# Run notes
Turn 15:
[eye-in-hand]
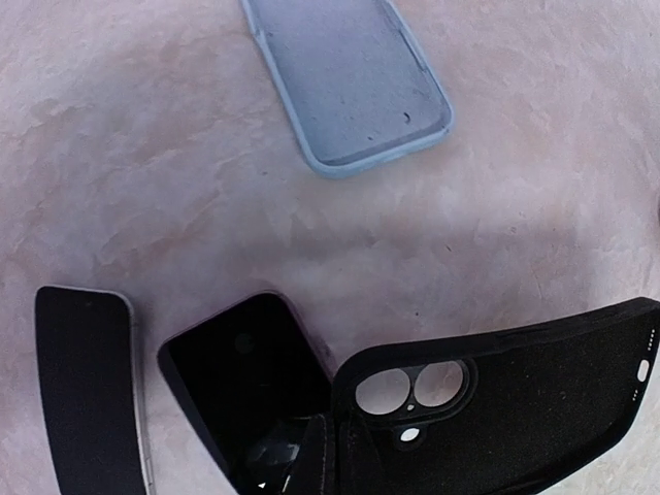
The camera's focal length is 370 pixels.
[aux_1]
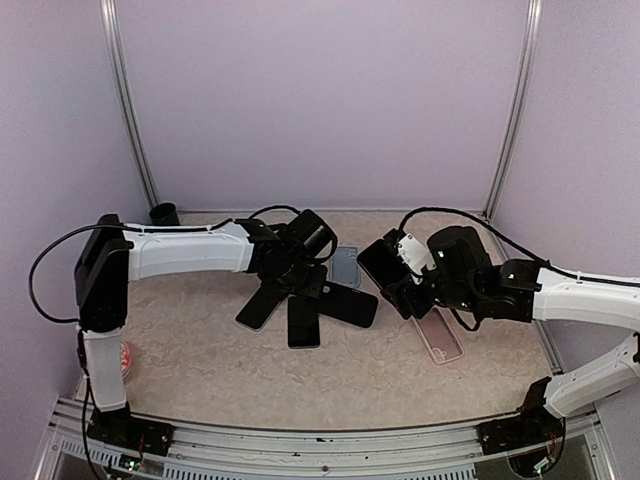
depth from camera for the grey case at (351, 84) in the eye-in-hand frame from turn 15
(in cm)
16.9cm from the camera.
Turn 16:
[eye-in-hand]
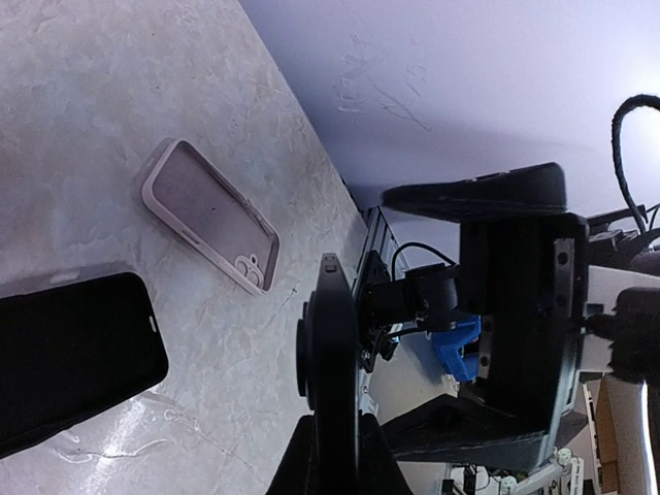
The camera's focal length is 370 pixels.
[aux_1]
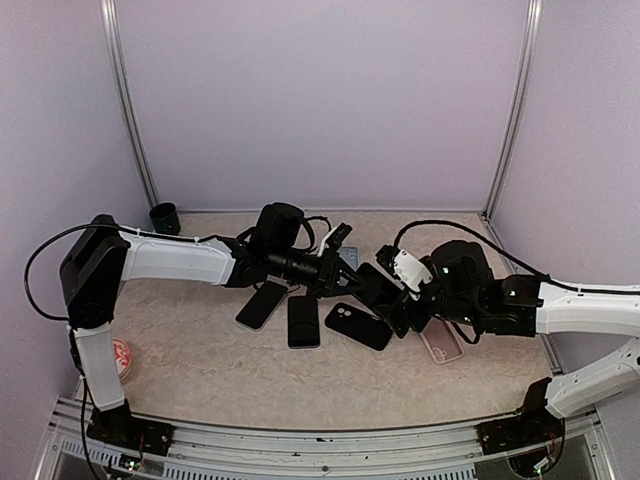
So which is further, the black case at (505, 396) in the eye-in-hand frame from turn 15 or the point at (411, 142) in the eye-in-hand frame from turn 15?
That would be the point at (411, 142) in the eye-in-hand frame from turn 15.
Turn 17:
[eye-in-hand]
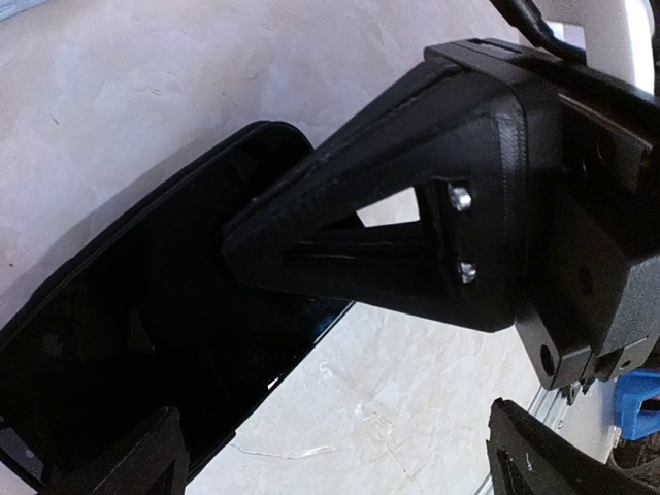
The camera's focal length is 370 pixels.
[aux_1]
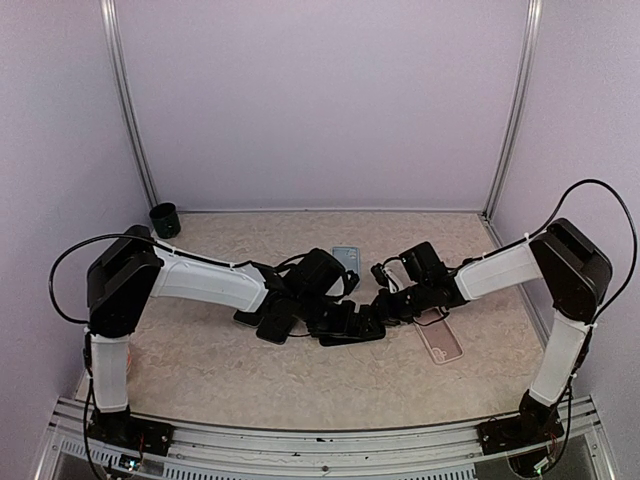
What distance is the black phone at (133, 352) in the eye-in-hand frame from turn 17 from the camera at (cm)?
Maybe 9.5cm.
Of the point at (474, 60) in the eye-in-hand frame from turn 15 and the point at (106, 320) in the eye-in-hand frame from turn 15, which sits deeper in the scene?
I'd go with the point at (474, 60) in the eye-in-hand frame from turn 15.
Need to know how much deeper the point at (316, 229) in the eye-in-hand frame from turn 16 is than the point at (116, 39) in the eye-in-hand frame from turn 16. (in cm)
By about 22.4cm.
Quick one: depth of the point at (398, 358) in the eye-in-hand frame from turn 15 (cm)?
The depth is 9.5cm.
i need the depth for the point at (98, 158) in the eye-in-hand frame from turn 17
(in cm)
Estimated at 9.9cm.
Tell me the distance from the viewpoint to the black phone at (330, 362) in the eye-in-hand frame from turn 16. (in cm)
The camera is 6.0cm from the black phone at (330, 362) in the eye-in-hand frame from turn 16.
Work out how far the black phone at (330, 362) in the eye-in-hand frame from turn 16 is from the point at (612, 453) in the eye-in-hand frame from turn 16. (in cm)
Close to 575.9cm.
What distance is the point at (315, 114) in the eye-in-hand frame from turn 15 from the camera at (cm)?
Roughly 16.8cm.
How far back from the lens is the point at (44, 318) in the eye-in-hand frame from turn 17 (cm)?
Around 7.9cm.
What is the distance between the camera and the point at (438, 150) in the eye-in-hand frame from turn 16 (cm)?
58.6cm or so.
